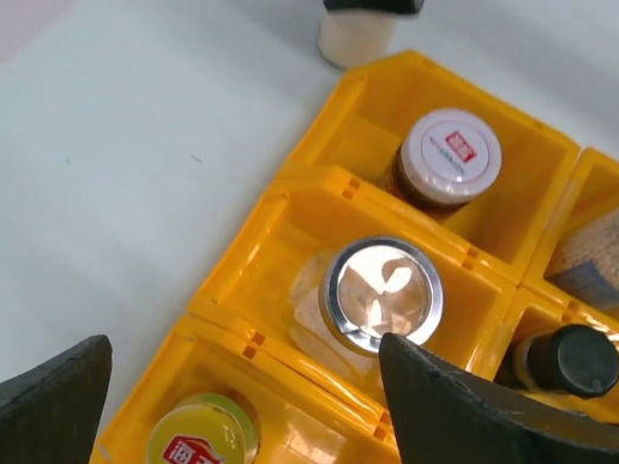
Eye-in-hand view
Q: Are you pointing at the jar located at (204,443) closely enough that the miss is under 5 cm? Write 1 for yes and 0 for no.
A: 0
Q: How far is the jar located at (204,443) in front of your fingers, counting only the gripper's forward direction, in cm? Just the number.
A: 0.7
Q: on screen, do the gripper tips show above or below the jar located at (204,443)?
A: above
